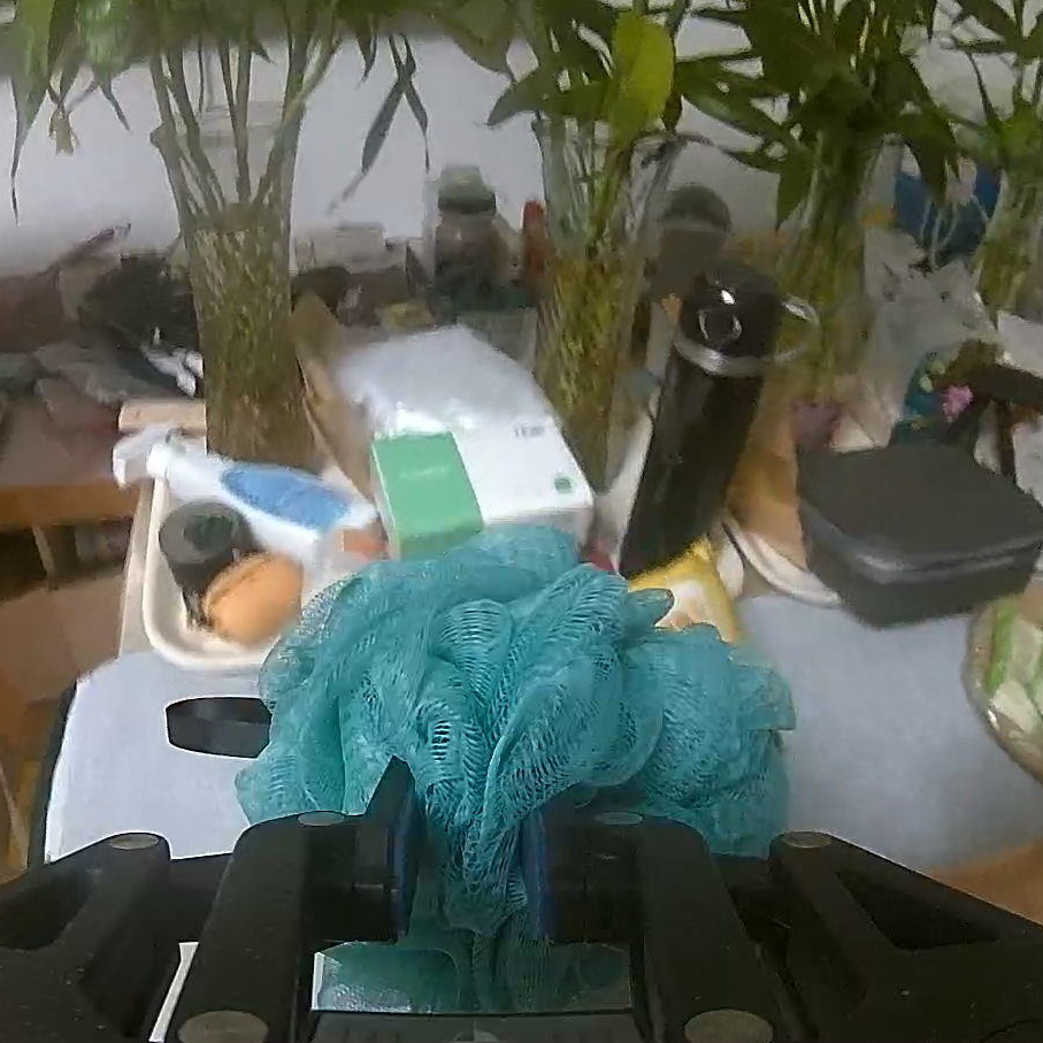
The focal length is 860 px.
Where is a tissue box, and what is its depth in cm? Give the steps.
Position in the image: (438, 488)
Endpoints: (375, 497), (585, 480)
Span in the image = √((585 − 375)² + (497 − 480)²) = 211 px
Actual span ≈ 13.6 cm
Depth = focal length × actual span ÷ span in the image = 860 × 13.6 ÷ 211 = 55.4 cm
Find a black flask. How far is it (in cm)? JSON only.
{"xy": [733, 312], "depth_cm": 46.0}
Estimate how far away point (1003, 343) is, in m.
0.674
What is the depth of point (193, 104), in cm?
45.0
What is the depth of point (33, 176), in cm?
90.2
